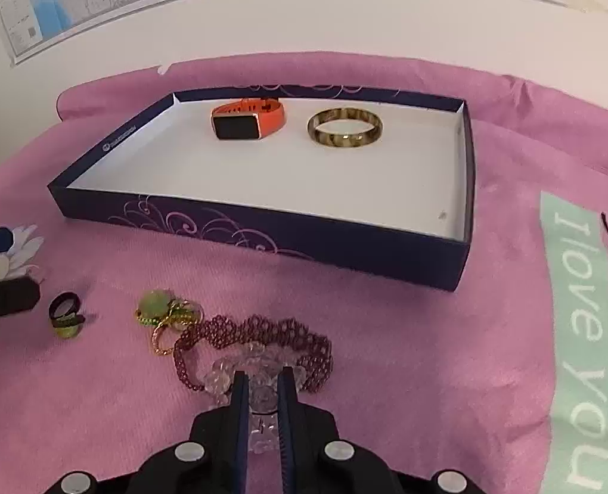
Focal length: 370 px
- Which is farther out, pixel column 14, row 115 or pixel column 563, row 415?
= pixel column 14, row 115
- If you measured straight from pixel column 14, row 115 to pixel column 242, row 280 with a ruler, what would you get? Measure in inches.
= 36.2
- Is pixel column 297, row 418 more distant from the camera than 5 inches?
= no
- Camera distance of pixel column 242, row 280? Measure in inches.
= 7.3
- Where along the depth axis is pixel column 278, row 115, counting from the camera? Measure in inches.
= 11.9
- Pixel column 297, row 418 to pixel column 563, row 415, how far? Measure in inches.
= 4.6
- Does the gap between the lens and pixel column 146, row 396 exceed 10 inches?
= no
